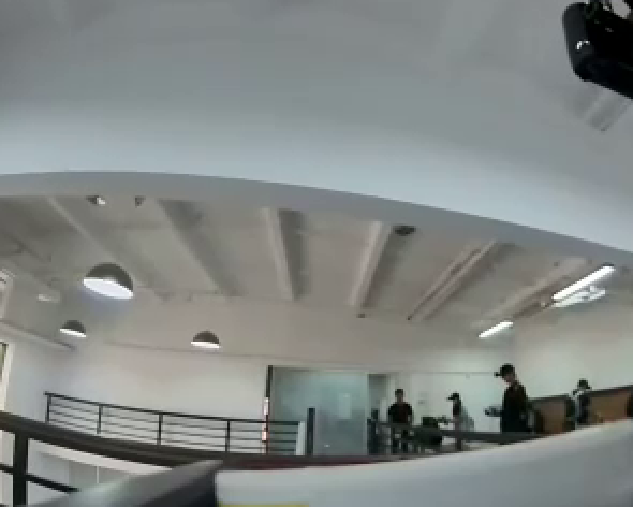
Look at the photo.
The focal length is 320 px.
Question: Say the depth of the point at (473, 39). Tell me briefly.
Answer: Around 2.06 metres.

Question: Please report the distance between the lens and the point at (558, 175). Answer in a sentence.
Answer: I'd say 1.77 metres.

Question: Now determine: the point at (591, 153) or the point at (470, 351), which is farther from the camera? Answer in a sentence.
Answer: The point at (470, 351) is further.

